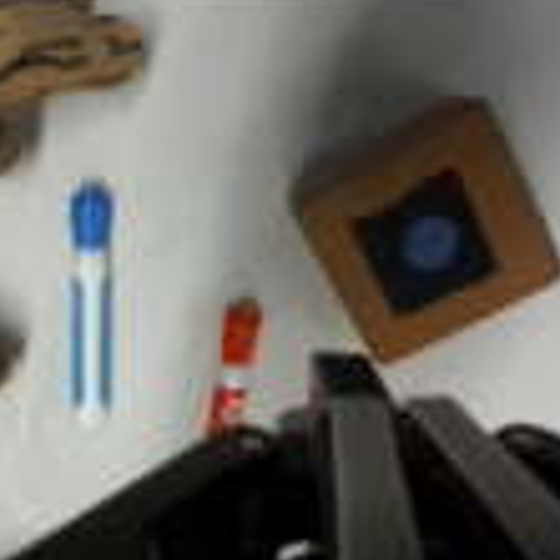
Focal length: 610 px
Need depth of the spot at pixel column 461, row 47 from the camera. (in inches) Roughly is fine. About 11 in.
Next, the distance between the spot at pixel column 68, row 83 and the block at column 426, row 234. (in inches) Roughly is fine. It comes to 6 in.
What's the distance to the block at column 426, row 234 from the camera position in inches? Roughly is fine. Depth: 10 in.
